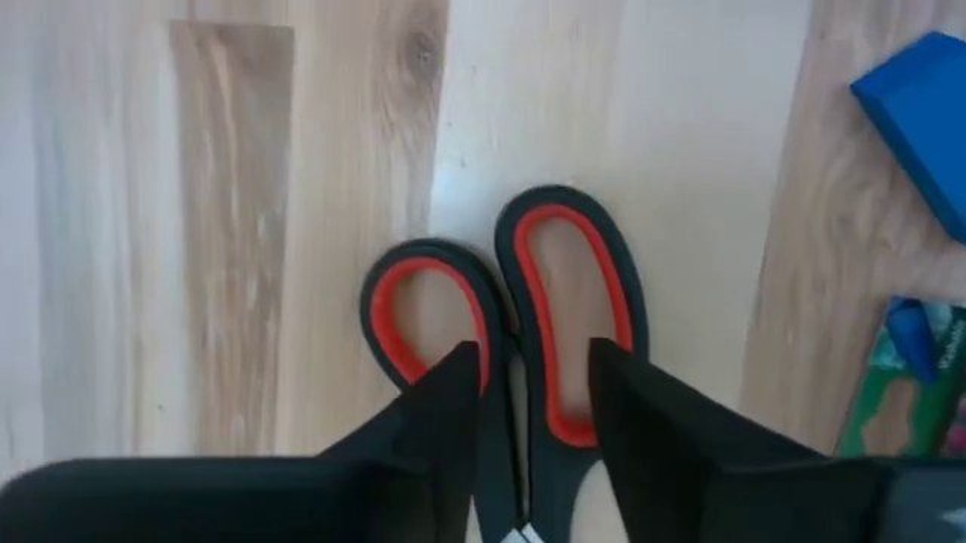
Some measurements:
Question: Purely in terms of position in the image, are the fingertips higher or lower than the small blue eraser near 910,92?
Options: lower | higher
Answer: lower

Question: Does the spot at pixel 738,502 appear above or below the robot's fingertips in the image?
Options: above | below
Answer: below

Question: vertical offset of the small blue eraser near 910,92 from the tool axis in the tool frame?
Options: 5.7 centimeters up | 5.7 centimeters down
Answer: 5.7 centimeters up

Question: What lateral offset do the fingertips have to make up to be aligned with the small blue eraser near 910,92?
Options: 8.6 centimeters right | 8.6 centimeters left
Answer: 8.6 centimeters right

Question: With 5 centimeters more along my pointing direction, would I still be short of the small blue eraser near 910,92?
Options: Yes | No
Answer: No

